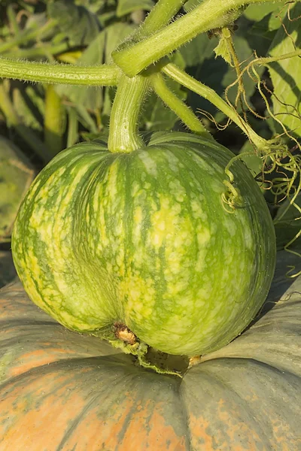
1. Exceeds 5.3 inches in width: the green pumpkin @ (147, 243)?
yes
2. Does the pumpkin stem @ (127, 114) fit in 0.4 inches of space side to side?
no
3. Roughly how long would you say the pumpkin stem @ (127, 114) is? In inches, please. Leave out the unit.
2.2
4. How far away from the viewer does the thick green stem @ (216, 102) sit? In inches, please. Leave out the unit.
26.1
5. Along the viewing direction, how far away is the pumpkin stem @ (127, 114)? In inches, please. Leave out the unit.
25.6
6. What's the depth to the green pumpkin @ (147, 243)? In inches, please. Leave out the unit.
23.6
